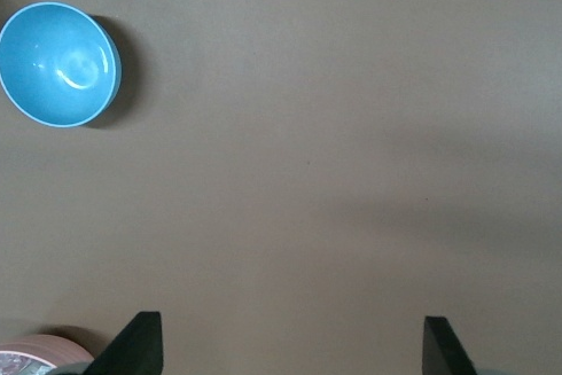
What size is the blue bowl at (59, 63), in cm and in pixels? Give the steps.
Real size ≈ 13.0 cm
Opposite edges: (15, 105), (96, 24)
Size in the image = sqrt((96 - 15)^2 + (105 - 24)^2) = 115 px
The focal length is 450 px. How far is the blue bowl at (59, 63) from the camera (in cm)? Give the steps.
Depth = focal length * real size / size in the image = 450 * 13.0 / 115 = 50.9 cm
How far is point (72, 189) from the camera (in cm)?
57.0
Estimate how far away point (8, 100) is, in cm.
54.8
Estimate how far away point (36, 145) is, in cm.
55.9
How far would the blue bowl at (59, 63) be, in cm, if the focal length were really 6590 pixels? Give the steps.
Depth = focal length * real size / size in the image = 6590 * 13.0 / 115 = 745.0 cm
